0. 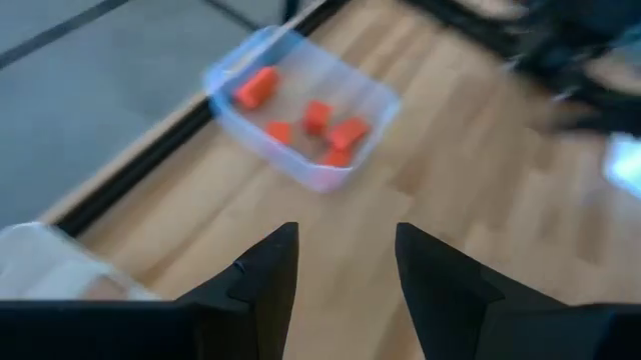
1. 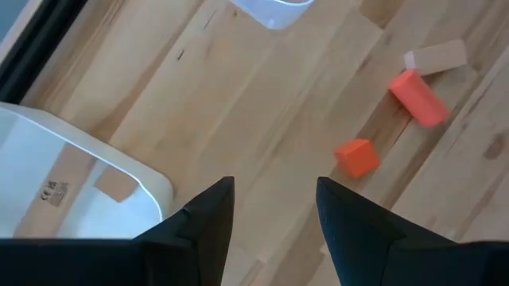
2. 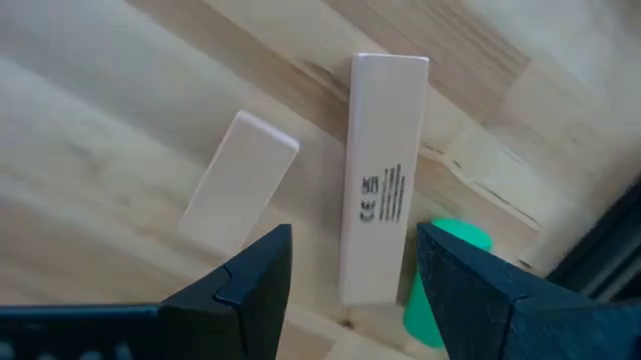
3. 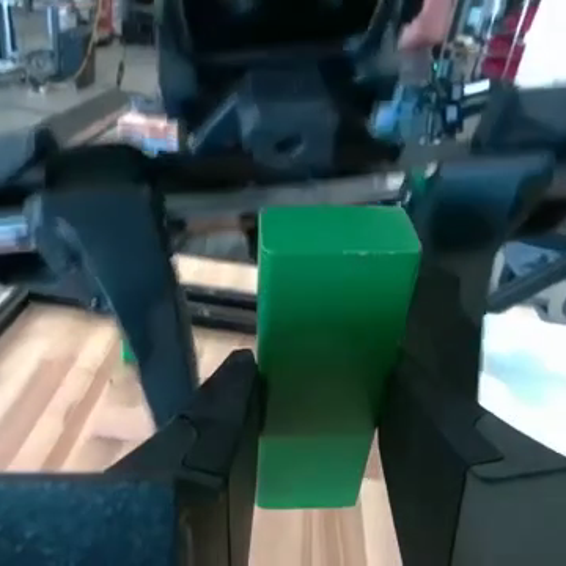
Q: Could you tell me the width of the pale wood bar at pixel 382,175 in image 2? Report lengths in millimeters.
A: Around 33mm
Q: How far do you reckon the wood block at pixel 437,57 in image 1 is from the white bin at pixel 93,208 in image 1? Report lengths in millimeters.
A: Around 409mm
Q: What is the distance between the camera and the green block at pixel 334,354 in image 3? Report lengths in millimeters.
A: Around 91mm
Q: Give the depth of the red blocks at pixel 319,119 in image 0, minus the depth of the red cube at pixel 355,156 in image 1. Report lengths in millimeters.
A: 148mm
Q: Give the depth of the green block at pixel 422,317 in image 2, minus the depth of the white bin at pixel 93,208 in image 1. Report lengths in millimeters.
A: -104mm
